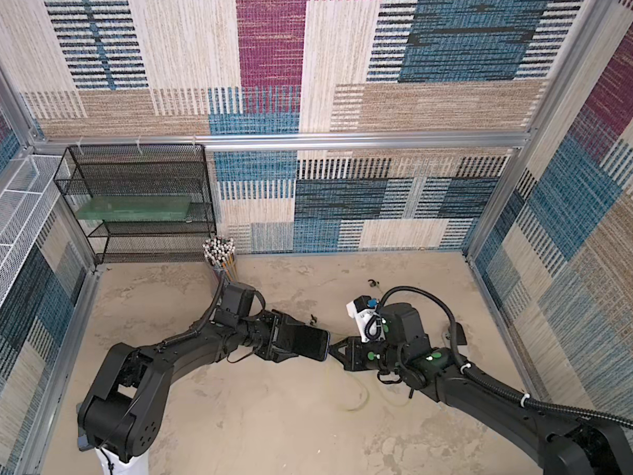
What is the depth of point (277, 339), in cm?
83.9
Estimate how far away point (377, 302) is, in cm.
78.3
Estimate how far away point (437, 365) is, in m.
0.623
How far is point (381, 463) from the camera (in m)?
0.844
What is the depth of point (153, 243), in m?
1.228
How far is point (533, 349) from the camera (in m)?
0.997
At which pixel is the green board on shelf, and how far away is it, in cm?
(92, 208), 104.0 cm
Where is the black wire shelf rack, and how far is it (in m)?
(148, 202), 1.085 m
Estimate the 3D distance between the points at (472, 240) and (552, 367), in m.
0.447
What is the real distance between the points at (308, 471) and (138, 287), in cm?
68.9
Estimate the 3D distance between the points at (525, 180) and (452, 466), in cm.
73.0
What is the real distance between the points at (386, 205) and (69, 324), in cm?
97.6
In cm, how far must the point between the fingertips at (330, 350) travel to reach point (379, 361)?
14.4
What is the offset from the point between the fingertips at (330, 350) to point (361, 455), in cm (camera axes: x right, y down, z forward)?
6.5, 22.4, -0.8
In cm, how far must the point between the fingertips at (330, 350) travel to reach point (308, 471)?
25.8
